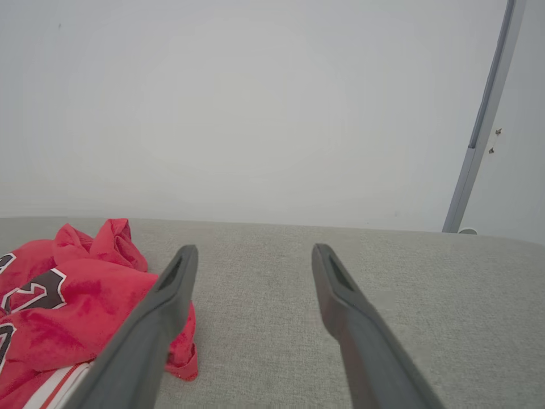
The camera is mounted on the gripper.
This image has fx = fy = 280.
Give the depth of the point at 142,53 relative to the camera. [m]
Approximately 0.509 m.
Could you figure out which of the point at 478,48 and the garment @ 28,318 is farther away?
The point at 478,48.
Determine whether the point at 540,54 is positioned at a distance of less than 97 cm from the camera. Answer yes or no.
Yes.
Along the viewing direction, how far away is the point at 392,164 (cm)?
Approximately 57.7 cm.
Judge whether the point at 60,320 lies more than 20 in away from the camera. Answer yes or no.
No.
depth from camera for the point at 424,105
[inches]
Approximately 20.7 in.
